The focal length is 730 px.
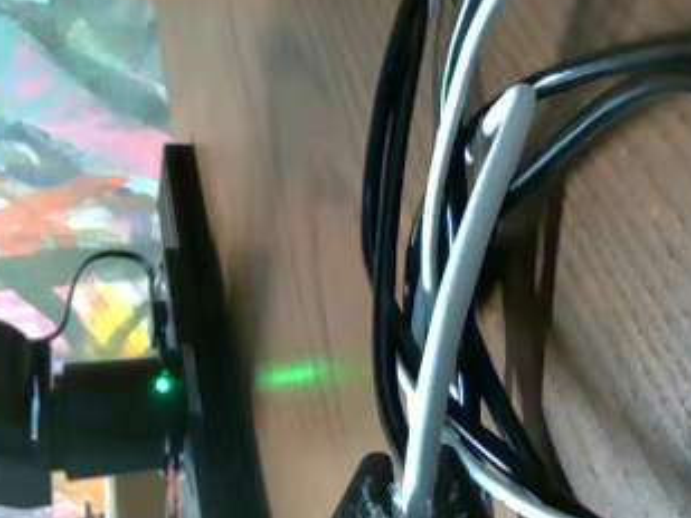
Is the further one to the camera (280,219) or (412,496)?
(280,219)

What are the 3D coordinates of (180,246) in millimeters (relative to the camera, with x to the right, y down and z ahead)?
(-103, -8, 465)

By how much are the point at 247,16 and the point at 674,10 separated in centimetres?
28.3

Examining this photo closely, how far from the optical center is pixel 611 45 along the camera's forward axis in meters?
0.115

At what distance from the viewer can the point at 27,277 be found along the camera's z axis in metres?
1.095

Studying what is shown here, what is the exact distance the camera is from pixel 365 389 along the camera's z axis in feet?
0.714

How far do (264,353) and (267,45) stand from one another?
138 mm

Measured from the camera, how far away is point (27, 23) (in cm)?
85.8

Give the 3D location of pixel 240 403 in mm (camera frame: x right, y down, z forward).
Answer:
(-55, 77, 390)

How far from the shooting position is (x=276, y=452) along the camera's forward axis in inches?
12.65

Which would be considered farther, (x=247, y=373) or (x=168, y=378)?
(x=168, y=378)

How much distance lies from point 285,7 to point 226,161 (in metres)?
0.132

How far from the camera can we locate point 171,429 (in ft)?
1.290

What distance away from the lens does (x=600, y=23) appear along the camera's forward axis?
11.7 cm

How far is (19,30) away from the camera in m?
0.862

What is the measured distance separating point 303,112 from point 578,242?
169mm

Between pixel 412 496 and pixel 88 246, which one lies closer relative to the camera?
pixel 412 496

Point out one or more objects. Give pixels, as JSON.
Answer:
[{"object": "white strand", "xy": [452, 304]}]
